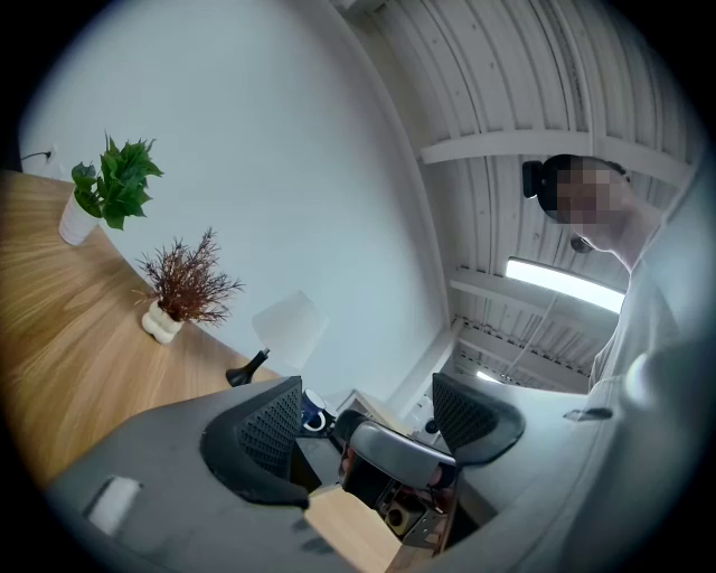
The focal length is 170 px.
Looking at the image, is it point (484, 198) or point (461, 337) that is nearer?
point (484, 198)

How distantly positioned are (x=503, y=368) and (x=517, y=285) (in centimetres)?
199.8

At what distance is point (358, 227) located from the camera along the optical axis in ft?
4.188

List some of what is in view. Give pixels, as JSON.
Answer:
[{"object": "mug", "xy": [314, 419]}]

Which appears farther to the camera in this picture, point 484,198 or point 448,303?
point 448,303

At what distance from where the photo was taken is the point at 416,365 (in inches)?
91.60

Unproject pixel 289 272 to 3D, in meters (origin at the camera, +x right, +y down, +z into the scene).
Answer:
(-0.463, -0.093, 1.060)

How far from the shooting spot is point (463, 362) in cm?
321.5

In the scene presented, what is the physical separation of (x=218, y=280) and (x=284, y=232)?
0.697 meters

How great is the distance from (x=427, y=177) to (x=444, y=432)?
1.880 m

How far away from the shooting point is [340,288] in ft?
4.323

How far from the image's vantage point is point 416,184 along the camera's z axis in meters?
1.460

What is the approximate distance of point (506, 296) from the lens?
5.145ft

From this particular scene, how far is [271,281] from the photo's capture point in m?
1.006

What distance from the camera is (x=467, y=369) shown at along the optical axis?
10.760ft

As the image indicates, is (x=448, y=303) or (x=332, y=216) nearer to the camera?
(x=332, y=216)

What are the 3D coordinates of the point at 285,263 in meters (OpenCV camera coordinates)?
(-0.475, -0.149, 1.033)

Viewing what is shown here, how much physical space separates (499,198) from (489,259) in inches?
29.51
